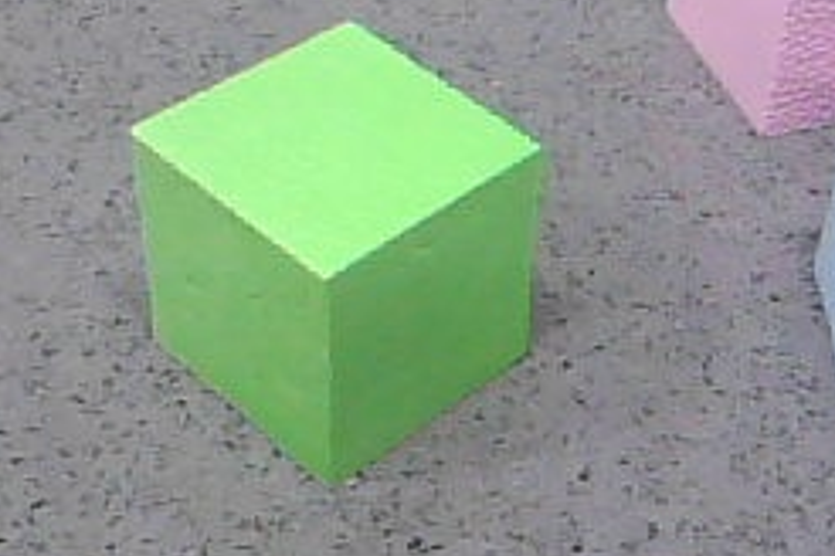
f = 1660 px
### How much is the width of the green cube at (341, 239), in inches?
approximately 3.6 in

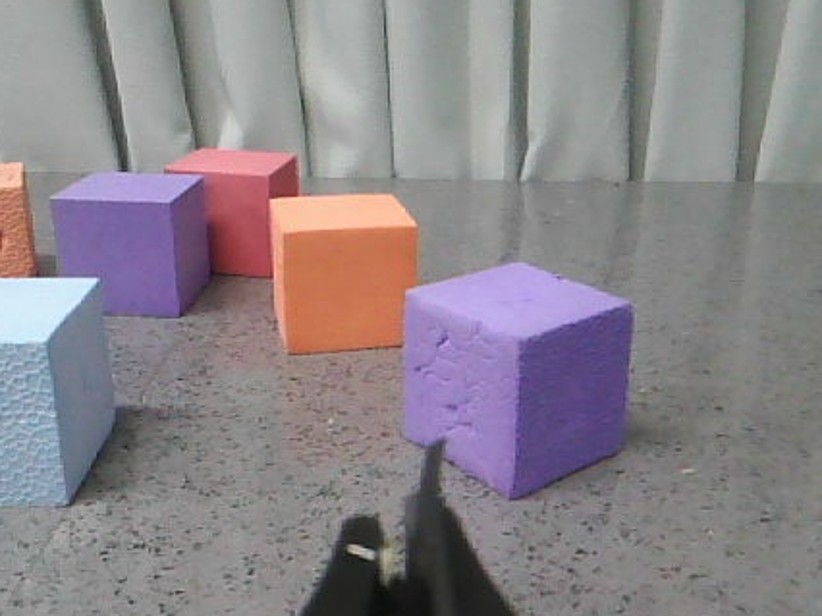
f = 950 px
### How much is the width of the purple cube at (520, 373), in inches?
approximately 3.1 in

